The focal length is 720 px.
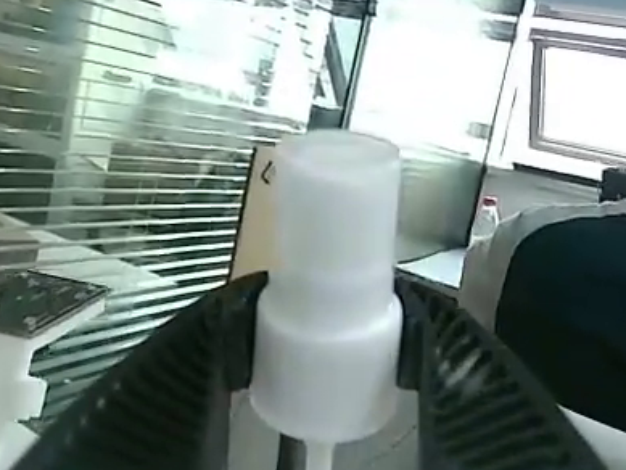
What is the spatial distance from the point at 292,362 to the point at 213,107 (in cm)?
93.0

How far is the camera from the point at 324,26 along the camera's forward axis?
45.50 inches

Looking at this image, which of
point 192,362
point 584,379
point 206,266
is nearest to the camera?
point 192,362

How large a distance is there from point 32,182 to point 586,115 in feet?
4.547

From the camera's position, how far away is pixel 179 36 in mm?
944

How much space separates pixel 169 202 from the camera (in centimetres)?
100.4

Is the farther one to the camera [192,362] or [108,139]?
[108,139]

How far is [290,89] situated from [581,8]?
3.134 ft

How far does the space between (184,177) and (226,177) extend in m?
0.077

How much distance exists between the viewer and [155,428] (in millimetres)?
93

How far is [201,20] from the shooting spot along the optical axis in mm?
966

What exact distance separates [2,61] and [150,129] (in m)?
0.212

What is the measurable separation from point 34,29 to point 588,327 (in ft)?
2.194

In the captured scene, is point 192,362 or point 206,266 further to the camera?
point 206,266

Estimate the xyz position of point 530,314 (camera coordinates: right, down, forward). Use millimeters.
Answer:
(236, 87, 785)

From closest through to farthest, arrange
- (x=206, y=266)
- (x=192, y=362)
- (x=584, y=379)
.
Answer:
1. (x=192, y=362)
2. (x=584, y=379)
3. (x=206, y=266)

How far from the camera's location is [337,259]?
0.367 ft

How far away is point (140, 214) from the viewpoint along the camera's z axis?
97.3cm

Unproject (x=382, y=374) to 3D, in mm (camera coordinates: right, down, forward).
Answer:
(12, 23, 122)

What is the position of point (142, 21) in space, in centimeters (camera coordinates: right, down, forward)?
(-21.1, -26.4, 89.4)

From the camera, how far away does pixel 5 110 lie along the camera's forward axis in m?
0.801

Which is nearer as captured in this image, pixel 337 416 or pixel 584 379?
pixel 337 416

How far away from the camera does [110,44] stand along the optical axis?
870 millimetres
